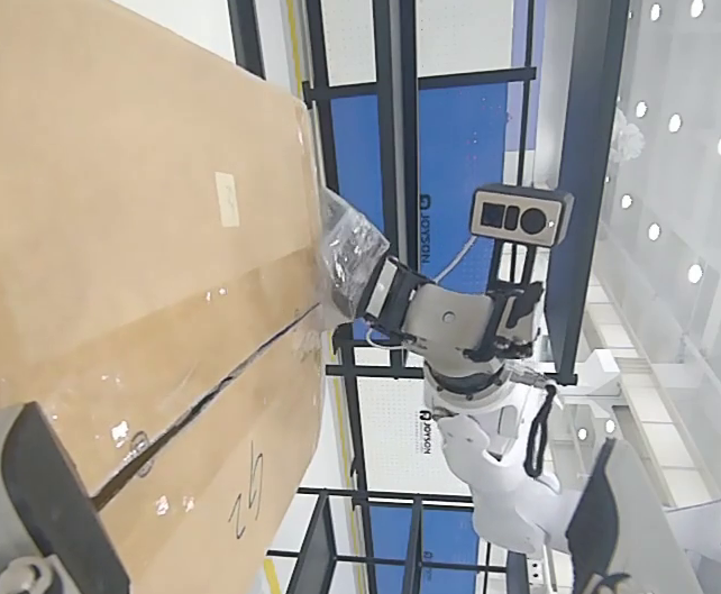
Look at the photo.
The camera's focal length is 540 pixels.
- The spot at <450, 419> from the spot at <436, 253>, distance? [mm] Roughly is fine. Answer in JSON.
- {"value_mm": 2863}
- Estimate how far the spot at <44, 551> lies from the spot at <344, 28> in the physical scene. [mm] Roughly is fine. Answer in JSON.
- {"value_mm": 3230}
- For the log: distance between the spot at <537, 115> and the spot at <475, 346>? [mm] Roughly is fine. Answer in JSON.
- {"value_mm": 2934}
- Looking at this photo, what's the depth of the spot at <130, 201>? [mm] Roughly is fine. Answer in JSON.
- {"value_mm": 167}
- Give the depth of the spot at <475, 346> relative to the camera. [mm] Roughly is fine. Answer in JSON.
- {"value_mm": 356}
